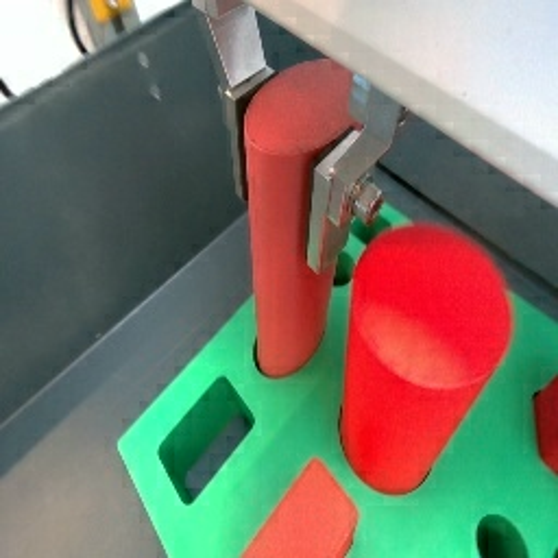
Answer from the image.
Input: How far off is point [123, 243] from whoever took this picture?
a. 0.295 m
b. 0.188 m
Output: a. 0.295 m
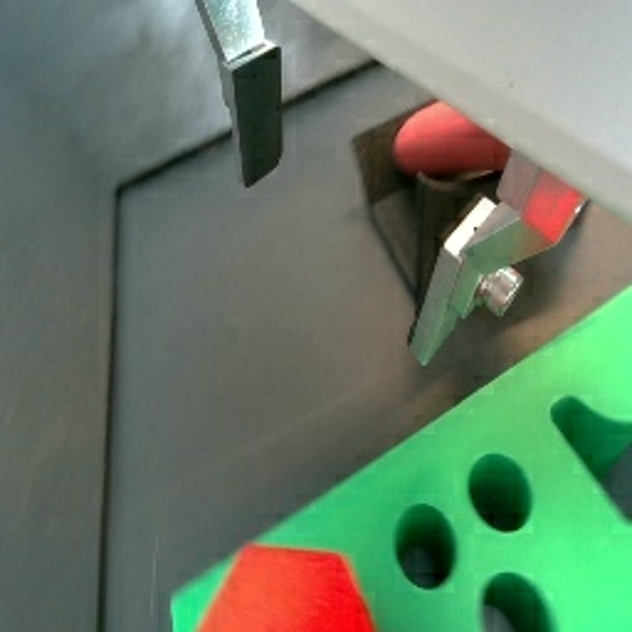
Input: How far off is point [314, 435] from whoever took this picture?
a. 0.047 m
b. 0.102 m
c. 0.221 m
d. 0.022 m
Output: c. 0.221 m
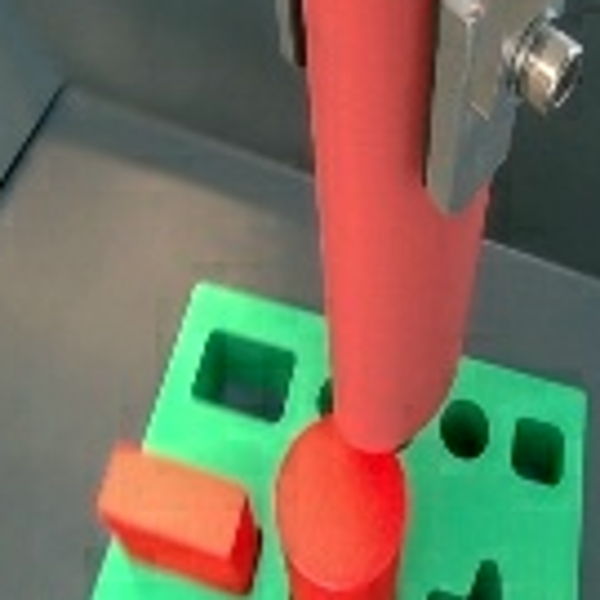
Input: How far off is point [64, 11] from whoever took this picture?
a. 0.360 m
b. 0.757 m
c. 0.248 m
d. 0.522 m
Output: d. 0.522 m
